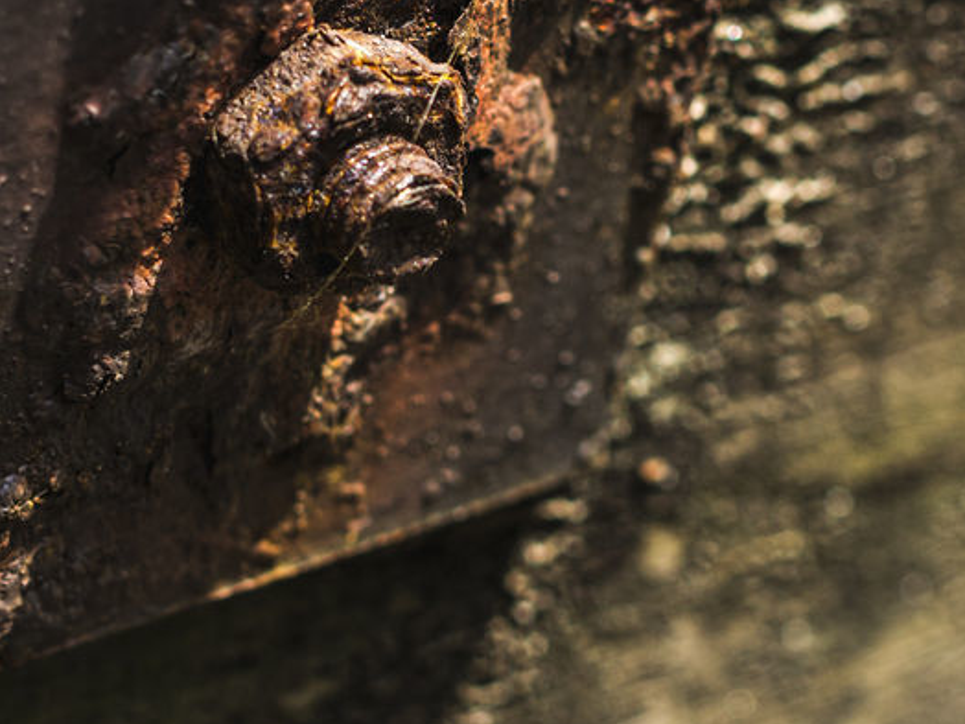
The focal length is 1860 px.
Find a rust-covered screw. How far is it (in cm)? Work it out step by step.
Position in the image: (341, 161)
Endpoints: (249, 258), (433, 61)
Size in the image = √((433 − 249)² + (258 − 61)²) = 270 px
True size ≈ 2.1 cm
Depth = focal length × true size ÷ size in the image = 1860 × 2.1 ÷ 270 = 14.5 cm
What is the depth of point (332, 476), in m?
0.177
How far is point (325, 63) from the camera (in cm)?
14.5
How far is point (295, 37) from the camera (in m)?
0.147
